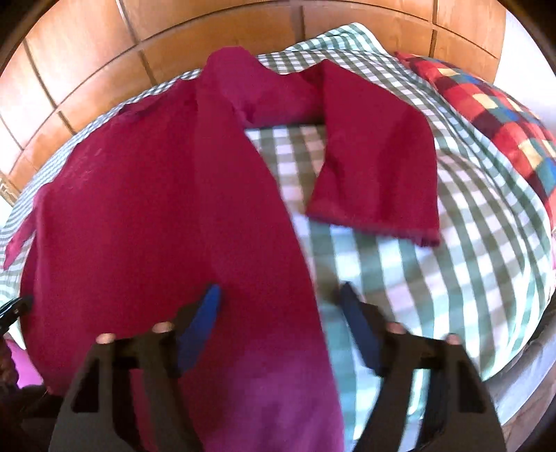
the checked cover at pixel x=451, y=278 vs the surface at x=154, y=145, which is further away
the surface at x=154, y=145
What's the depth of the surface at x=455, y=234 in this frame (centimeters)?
approximately 11.4 cm
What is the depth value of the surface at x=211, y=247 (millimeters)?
approximately 118 mm
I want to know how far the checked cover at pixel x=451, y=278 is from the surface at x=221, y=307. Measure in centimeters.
approximately 14.1 cm
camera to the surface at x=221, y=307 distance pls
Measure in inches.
approximately 4.1 in
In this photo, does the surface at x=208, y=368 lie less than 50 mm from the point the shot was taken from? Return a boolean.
false
